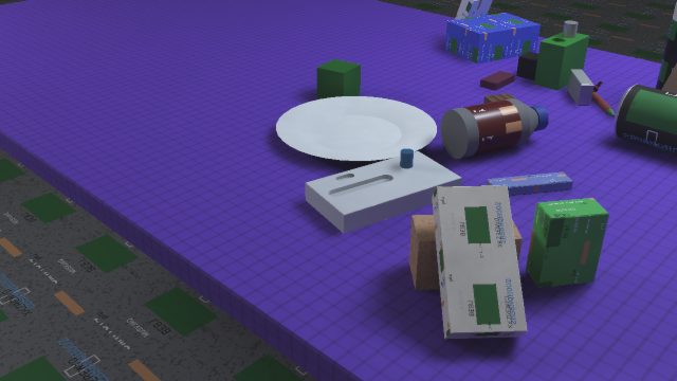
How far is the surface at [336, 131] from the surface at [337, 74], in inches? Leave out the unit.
4.4
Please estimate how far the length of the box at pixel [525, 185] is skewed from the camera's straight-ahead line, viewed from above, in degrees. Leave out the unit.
79
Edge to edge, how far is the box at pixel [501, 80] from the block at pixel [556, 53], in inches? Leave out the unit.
1.1
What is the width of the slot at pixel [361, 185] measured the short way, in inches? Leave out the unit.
0.6
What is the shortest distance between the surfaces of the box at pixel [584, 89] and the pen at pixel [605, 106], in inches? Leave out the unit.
0.2
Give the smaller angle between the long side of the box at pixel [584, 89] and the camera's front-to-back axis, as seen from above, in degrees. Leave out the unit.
4
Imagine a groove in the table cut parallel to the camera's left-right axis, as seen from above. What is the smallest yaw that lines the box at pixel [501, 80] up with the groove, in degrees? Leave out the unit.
48
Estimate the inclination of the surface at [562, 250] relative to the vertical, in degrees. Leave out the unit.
0
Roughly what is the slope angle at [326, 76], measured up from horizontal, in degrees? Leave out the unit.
90
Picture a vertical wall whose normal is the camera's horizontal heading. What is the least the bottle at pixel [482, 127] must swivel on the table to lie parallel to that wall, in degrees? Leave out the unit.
24
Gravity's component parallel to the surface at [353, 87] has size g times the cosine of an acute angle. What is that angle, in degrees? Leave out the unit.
0
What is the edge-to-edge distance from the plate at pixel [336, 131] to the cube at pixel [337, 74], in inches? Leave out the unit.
0.3
